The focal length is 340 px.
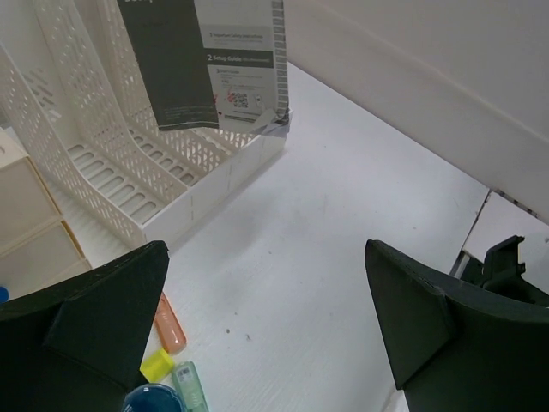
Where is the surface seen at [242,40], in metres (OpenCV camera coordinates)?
(-0.033, -0.163, 0.319)

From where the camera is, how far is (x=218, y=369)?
0.395m

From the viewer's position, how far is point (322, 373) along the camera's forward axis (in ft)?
1.360

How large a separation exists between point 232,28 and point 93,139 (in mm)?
321

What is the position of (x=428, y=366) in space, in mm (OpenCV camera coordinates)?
(40, 42, 89)

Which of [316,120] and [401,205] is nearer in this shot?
[401,205]

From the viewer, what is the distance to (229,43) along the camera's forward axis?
0.323 meters

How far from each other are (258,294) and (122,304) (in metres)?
0.360

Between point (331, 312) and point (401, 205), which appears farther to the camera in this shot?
point (401, 205)

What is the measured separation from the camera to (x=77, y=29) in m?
0.357

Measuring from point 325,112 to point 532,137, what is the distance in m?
0.383

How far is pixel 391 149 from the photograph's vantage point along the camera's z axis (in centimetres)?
69.5

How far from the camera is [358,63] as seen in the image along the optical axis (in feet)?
2.349

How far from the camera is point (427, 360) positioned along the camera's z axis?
0.089 m

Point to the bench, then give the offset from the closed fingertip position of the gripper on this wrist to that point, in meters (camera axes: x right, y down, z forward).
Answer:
[360,198], offset (0.155, -0.038, 0.448)

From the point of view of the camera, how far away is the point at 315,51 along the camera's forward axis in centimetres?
76.4

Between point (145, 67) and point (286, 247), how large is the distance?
0.302m
